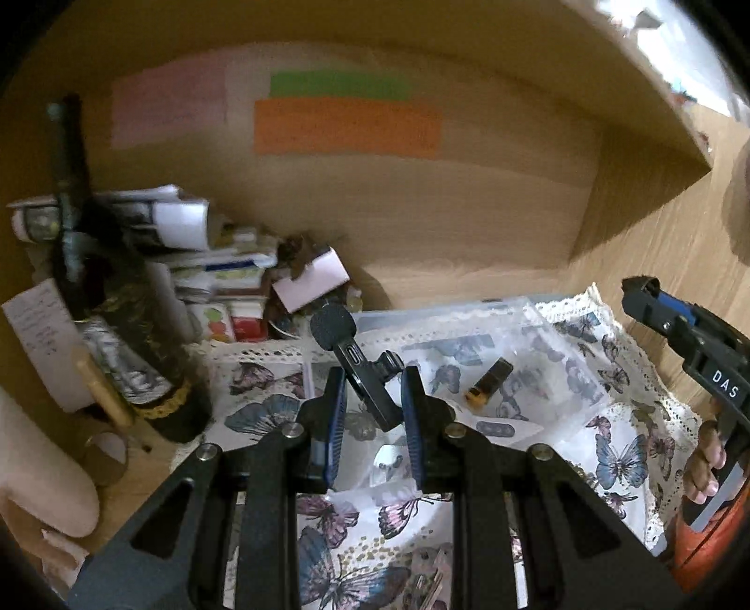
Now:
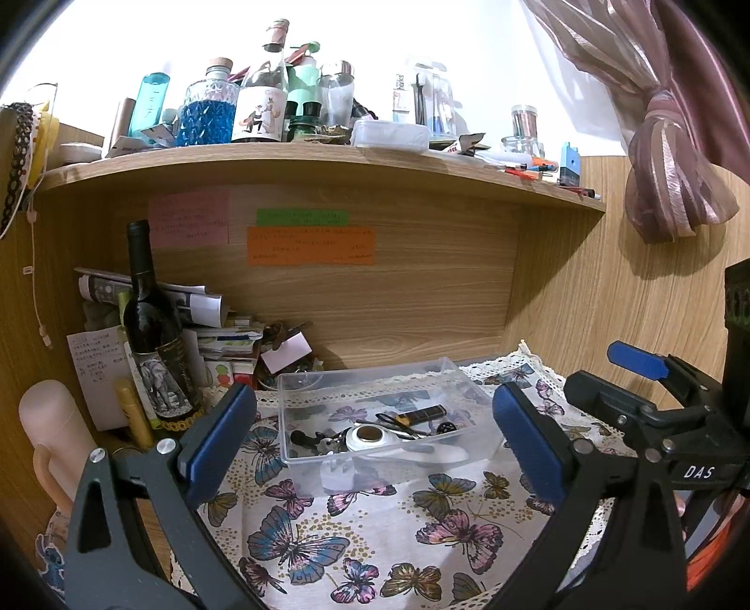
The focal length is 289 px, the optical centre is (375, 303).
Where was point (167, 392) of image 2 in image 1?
[128, 372]
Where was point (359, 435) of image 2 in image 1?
hidden
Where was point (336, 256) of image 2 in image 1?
[388, 143]
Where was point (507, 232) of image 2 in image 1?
[590, 152]
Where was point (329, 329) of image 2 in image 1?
[372, 243]
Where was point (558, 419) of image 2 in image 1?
[624, 390]
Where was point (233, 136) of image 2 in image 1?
out of view
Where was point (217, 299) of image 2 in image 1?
[200, 208]
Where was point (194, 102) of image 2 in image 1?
out of view
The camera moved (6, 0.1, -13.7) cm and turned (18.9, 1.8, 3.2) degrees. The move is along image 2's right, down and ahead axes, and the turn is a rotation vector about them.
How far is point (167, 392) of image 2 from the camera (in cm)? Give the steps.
Match in image 1: (128, 372)
Lens distortion: too large to triangulate
Depth ~ 24.7 cm
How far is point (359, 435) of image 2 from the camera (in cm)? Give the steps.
Match in image 1: hidden, so can't triangulate
Depth ~ 31.4 cm
